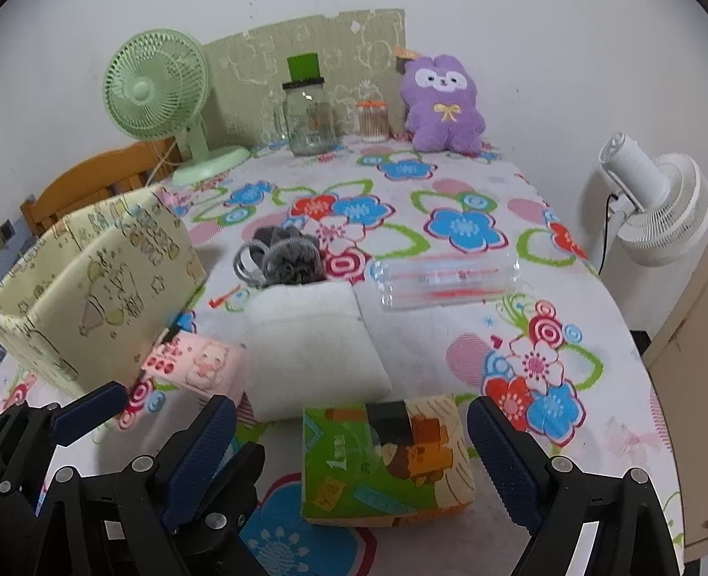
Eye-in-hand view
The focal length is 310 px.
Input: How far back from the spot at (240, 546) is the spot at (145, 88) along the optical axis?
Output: 274 mm
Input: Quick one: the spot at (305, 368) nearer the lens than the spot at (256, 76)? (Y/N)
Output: Y
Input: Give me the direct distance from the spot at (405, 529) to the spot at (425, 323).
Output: 127 mm
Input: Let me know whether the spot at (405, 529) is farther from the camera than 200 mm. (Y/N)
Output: N
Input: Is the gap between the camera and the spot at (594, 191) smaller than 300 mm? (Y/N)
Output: N
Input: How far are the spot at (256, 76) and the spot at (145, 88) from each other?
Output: 263 mm
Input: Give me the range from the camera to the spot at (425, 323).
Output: 198 mm
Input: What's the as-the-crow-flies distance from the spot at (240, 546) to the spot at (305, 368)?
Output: 96 mm
